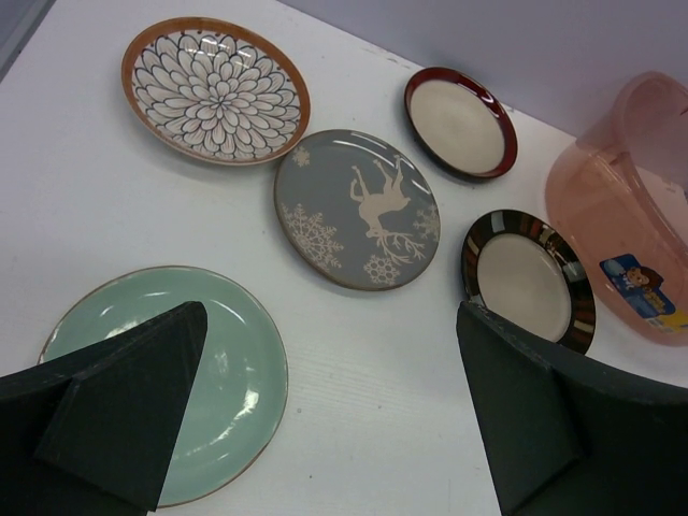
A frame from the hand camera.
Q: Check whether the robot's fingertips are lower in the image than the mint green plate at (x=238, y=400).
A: No
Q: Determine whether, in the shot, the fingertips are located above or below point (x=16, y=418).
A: Above
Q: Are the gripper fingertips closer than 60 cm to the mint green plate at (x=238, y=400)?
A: Yes
